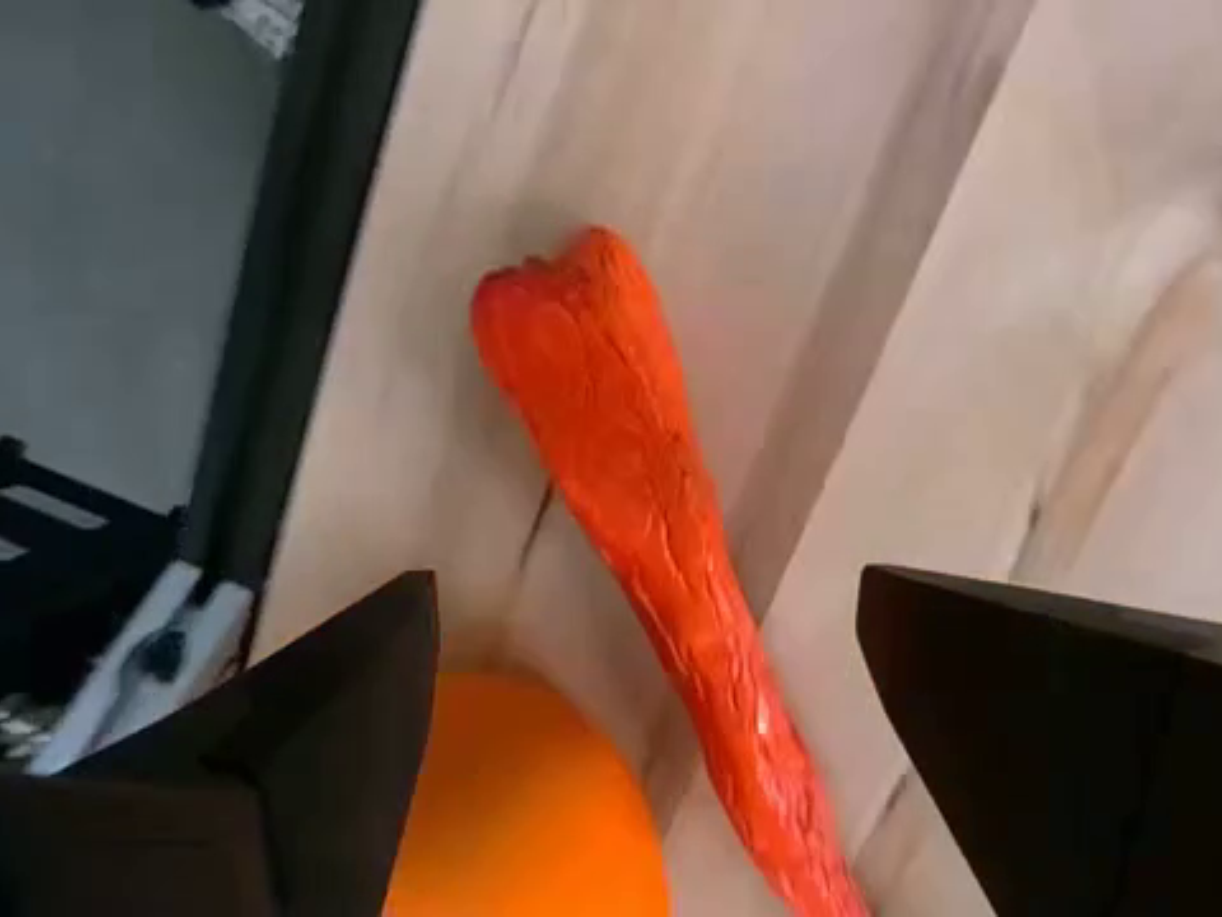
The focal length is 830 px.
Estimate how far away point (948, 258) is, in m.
0.133
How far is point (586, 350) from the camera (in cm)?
13.4
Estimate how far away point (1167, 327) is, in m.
0.129
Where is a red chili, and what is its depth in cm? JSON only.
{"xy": [574, 342], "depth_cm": 13.4}
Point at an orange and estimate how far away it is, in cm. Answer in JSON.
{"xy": [505, 755], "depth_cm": 14.0}
